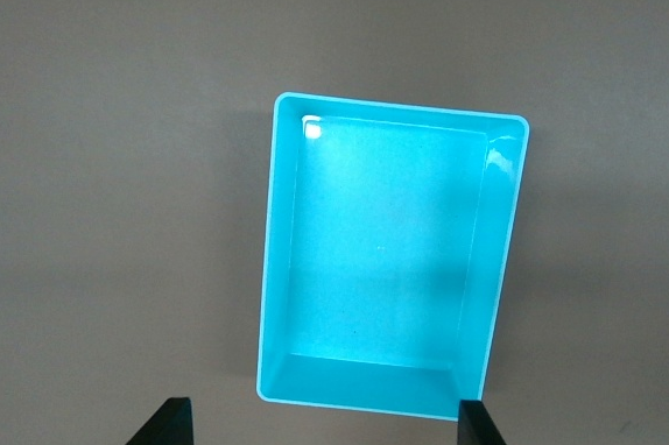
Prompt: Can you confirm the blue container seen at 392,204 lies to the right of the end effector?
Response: yes

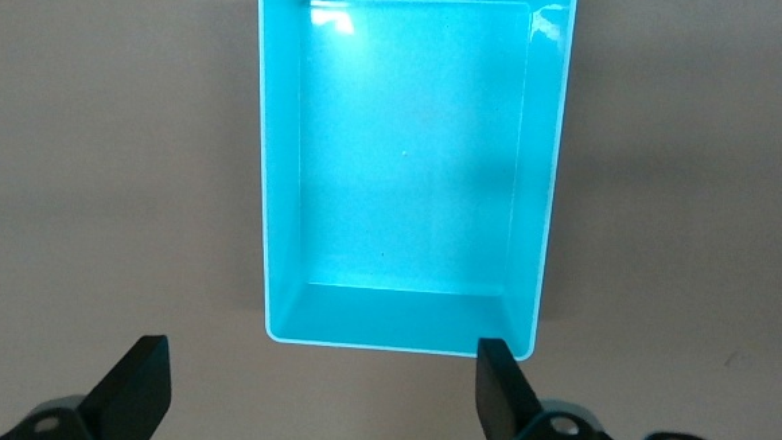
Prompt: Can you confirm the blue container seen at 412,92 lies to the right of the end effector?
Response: yes

